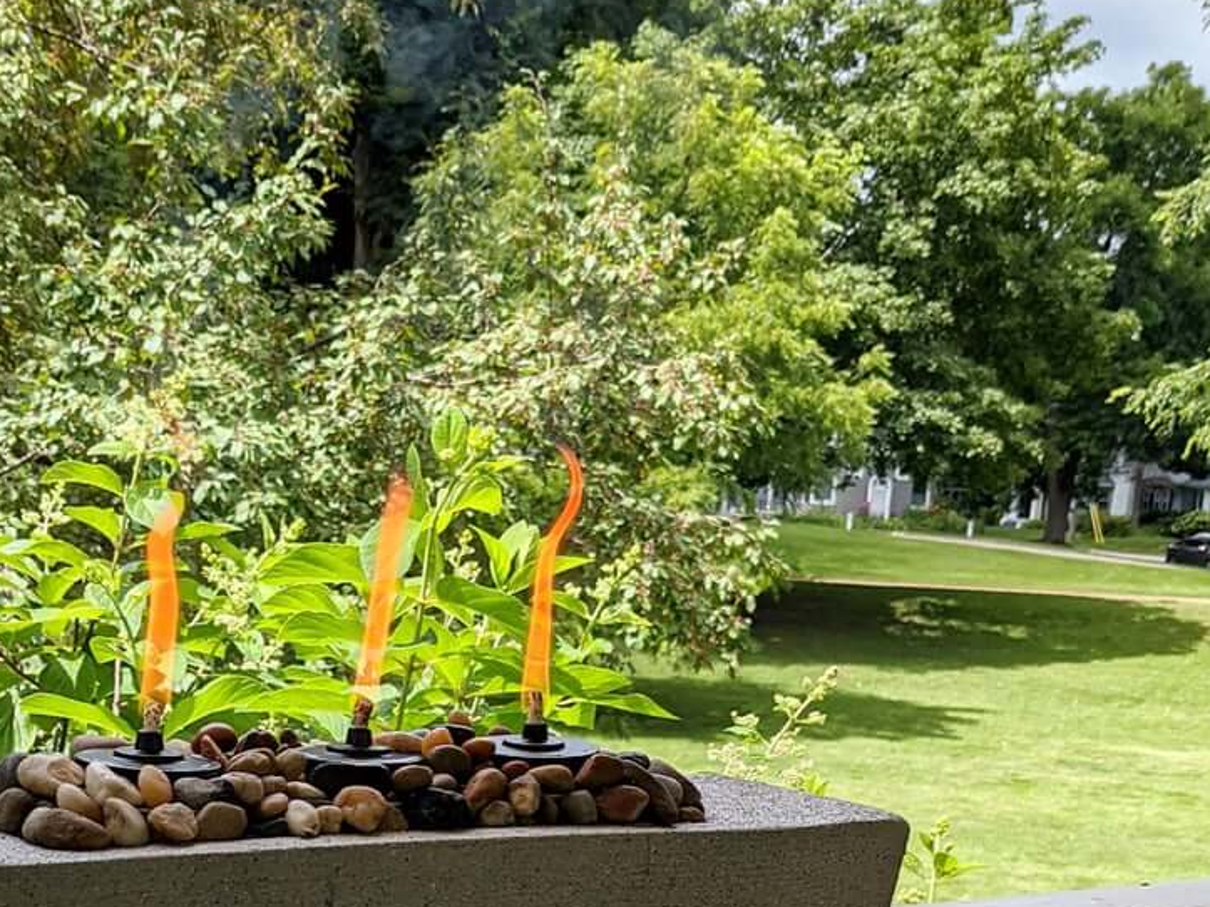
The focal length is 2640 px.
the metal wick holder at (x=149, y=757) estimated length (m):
0.08
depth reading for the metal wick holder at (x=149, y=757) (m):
1.41
